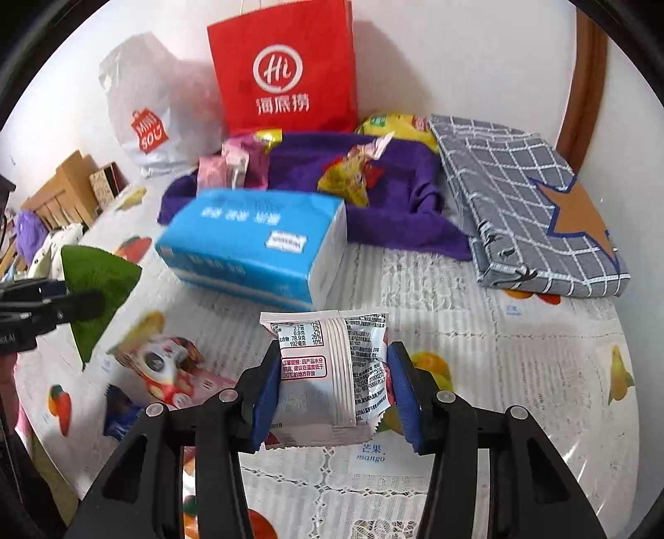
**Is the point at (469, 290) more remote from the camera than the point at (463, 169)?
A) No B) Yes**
A) No

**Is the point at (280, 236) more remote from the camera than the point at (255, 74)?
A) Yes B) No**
B) No

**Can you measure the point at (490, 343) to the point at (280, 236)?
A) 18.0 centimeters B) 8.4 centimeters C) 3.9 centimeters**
A) 18.0 centimeters

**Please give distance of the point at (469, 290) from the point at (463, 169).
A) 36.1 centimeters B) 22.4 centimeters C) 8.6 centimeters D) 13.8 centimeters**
D) 13.8 centimeters

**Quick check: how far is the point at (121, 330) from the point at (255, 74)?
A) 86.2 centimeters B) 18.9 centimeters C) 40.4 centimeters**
C) 40.4 centimeters

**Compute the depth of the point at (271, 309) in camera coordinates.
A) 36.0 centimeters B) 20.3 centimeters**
B) 20.3 centimeters

